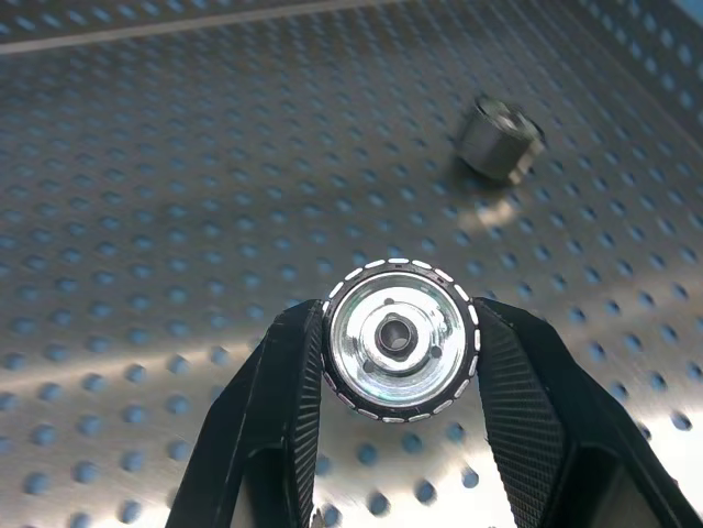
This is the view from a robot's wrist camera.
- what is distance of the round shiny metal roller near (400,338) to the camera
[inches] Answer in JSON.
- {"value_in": 3.8}
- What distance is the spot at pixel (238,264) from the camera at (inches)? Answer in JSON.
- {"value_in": 8.0}
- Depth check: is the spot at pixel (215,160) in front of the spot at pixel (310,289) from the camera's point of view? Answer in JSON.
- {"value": false}
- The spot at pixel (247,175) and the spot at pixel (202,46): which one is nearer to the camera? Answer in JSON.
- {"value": "spot at pixel (247,175)"}
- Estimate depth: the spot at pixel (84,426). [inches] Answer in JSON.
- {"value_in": 6.4}
